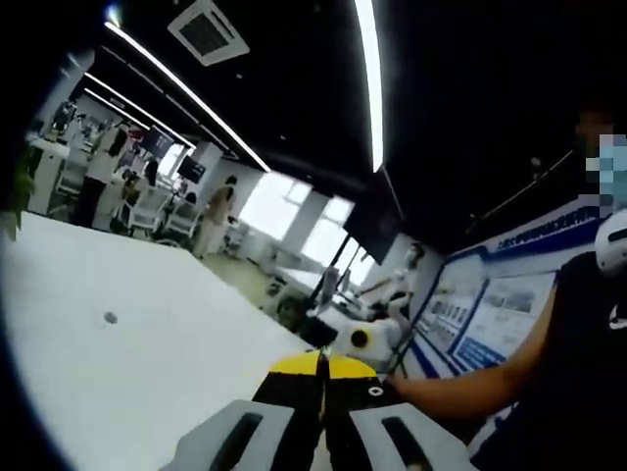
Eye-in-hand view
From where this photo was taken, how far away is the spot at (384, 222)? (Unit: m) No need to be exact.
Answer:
1.09 m
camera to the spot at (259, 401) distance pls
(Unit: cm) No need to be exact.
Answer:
6 cm
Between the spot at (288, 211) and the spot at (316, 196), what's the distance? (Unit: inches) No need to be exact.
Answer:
30 in
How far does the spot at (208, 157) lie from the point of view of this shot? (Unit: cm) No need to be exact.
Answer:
468 cm
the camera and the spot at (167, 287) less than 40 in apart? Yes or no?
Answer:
yes
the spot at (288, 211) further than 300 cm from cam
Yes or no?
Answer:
yes
